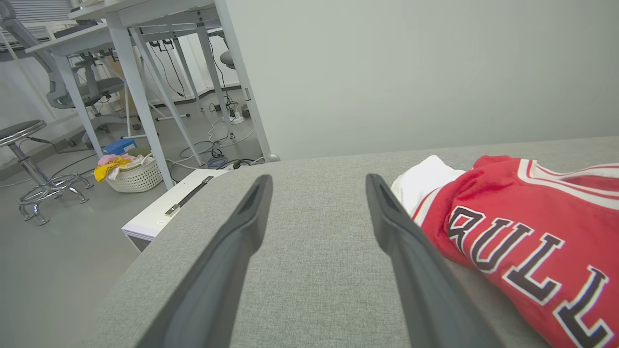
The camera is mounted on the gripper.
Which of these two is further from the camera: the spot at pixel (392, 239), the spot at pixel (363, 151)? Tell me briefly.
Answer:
The spot at pixel (363, 151), I'd say.
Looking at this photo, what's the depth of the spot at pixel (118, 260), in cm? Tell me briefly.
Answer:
Depth: 82.7 centimetres.
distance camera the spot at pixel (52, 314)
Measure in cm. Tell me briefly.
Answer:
Close to 68.4 centimetres.
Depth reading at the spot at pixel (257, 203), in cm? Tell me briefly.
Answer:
Estimated at 8.8 centimetres.
